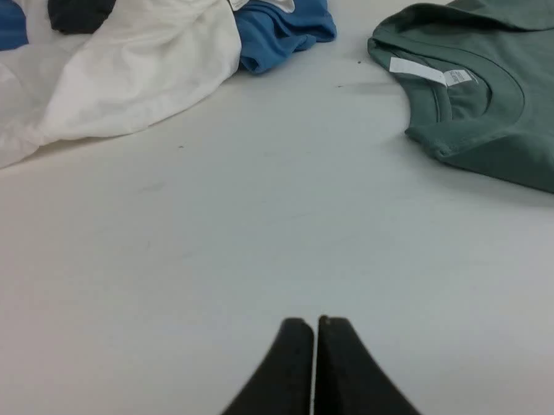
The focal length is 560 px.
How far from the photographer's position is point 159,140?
409 millimetres

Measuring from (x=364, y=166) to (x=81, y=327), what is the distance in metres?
0.197

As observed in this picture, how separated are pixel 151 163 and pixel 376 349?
209 millimetres

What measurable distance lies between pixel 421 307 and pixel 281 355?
194 mm

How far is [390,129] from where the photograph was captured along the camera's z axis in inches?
15.70

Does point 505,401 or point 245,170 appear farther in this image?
point 245,170

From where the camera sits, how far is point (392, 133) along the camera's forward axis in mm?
394

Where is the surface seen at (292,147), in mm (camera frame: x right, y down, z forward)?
(11, -42, 390)

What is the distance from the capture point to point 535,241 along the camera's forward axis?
30.3cm

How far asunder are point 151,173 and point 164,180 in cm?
1.3

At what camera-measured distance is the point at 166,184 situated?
1.209 feet

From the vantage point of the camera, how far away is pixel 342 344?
10.0 centimetres

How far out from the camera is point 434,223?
321mm

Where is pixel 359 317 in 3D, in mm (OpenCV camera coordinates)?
(41, 55, 274)

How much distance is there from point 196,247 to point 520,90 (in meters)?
0.274

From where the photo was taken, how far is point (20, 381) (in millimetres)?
264

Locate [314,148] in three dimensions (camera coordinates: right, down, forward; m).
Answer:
(0.026, -0.041, 0.388)

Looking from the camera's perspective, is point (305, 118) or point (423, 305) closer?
point (423, 305)

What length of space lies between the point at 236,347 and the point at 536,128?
0.255m

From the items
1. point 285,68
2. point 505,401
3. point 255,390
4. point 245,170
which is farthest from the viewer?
point 285,68

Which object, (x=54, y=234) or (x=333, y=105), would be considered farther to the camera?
(x=333, y=105)

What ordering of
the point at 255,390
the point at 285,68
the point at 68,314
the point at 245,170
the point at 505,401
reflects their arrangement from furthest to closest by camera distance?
the point at 285,68 → the point at 245,170 → the point at 68,314 → the point at 505,401 → the point at 255,390

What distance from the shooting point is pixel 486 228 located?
12.35 inches
